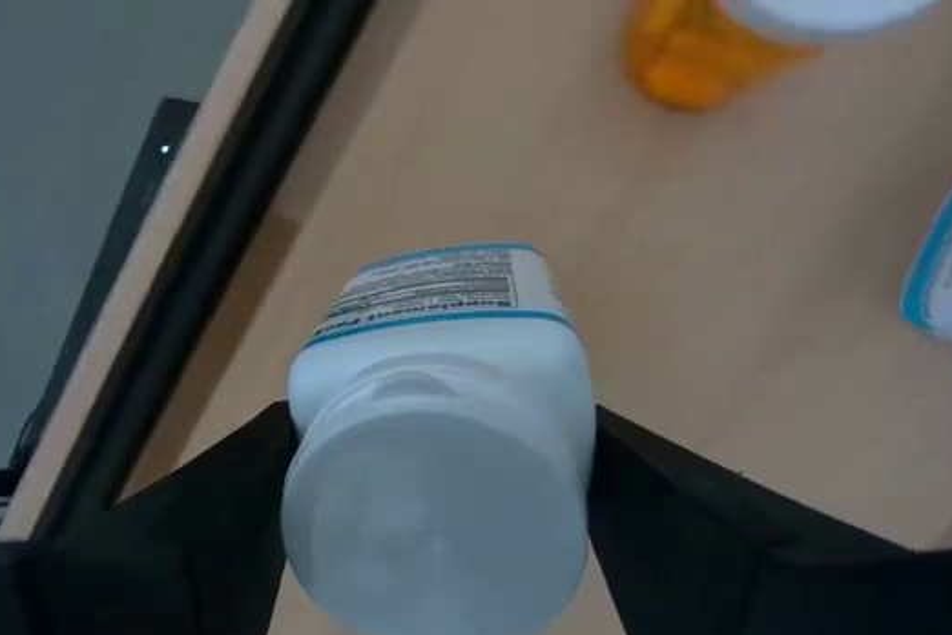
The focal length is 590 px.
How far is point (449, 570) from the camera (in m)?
0.08
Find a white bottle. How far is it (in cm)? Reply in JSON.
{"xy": [442, 395], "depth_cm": 7.3}
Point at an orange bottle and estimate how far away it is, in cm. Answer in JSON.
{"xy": [708, 46], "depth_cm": 13.8}
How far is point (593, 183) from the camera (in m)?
0.16
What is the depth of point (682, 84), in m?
0.15
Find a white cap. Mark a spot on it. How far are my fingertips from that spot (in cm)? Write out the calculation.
Where the fingertips would meet: at (445, 437), depth ≈ 11.0 cm
White cap: at (433, 508), depth ≈ 7.4 cm
Forward = object depth - fingertip depth = 7.4 - 11.0 = -3.6 cm
Right of the fingertips ≈ -0.5 cm
Down from the fingertips ≈ 0.3 cm
Total distance = √(forward² + right² + down²) = √((-3.6)² + (-0.5)² + 0.3²) = 3.6 cm
